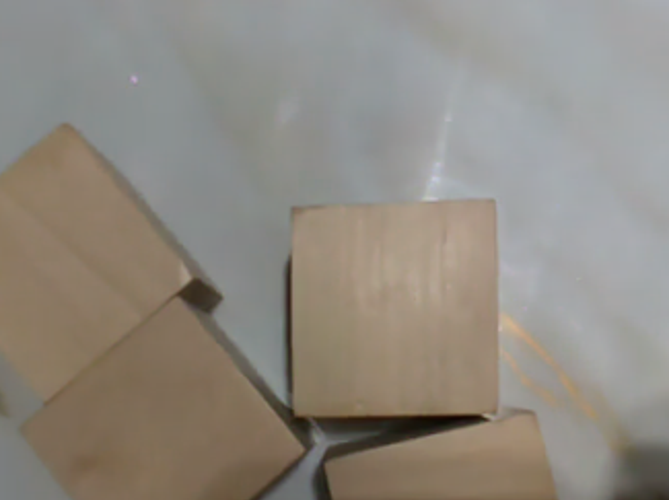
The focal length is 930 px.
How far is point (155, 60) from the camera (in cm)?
27.3
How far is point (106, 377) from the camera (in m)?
0.218
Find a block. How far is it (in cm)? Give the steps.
Position in the image: (394, 262)
Endpoints: (391, 204), (397, 414)
Size in the image = √((397 - 391)² + (414 - 204)²) = 210 px
True size ≈ 4.9 cm
Distance from the camera = focal length · true size / size in the image = 930 · 4.9 / 210 = 21.7 cm
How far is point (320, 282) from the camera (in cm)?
21.7
